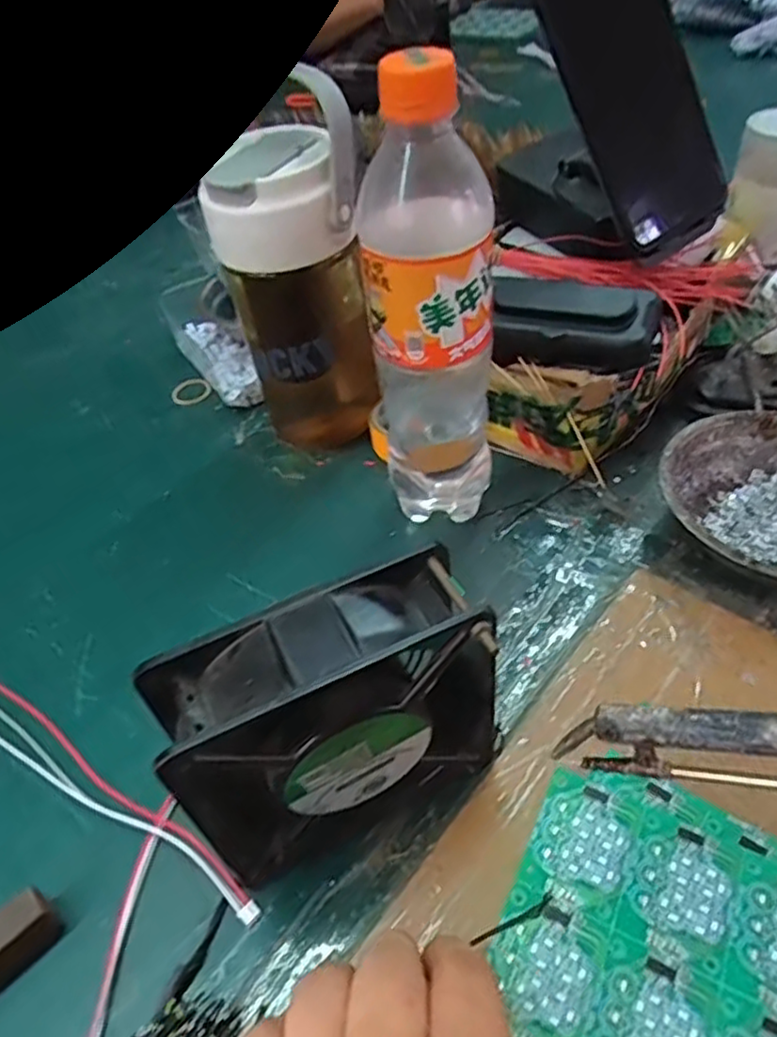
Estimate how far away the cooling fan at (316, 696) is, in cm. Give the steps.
Endpoints: (162, 785), (495, 617)
Physical size ≈ 14.6 cm
Apparent size = √((495 − 162)² + (785 − 617)²) = 373 px
Focal length ≈ 690 px
Depth = focal length × physical size / apparent size = 690 × 14.6 / 373 = 27.0 cm
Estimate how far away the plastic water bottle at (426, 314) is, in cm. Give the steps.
Endpoints: (426, 48), (423, 522)
Physical size ≈ 24.2 cm
Apparent size = √((426 − 423)² + (522 − 48)²) = 474 px
Depth = focal length × physical size / apparent size = 690 × 24.2 / 474 = 35.2 cm
